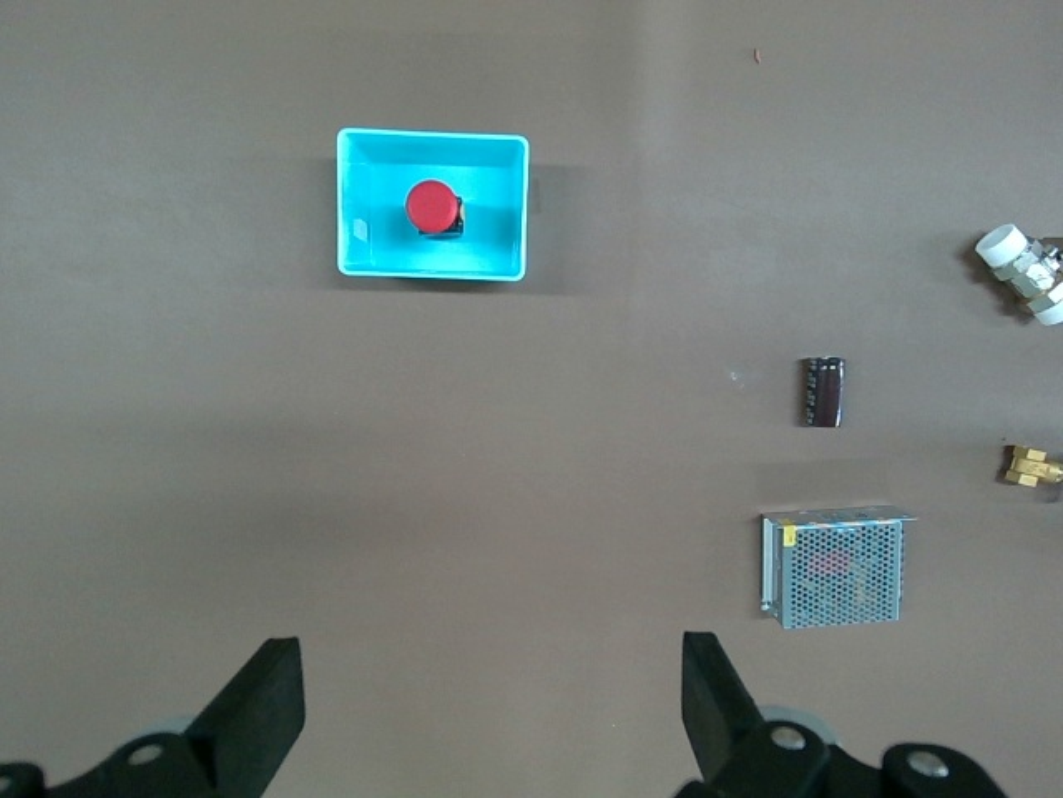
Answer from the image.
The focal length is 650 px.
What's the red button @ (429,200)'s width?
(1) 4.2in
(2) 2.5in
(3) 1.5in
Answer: (3)
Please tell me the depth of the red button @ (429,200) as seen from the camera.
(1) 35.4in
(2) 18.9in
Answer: (2)
